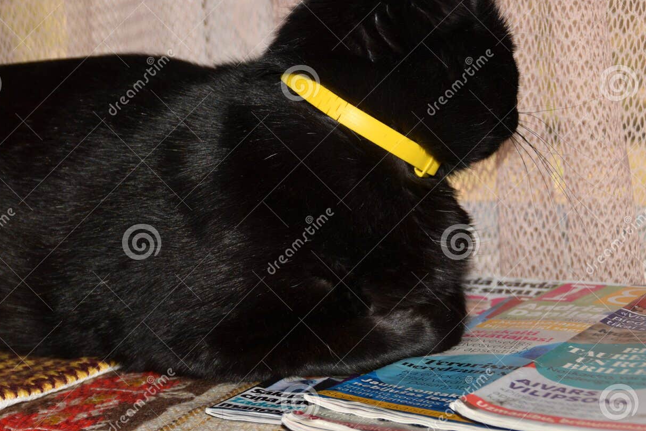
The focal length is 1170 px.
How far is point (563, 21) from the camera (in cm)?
74.4
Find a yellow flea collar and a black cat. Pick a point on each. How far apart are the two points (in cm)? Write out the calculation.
Yellow flea collar: pixel (361, 124), depth ≈ 61.6 cm
Black cat: pixel (197, 193), depth ≈ 65.2 cm
Gap in the image plane ≈ 9.5 cm
Depth gap = 65.2 − 61.6 = 3.6 cm
Total distance = √(gap in the image plane² + depth gap²) = √(9.5² + 3.6²) = 10.2 cm
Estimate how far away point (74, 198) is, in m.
0.698
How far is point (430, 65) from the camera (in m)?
0.617
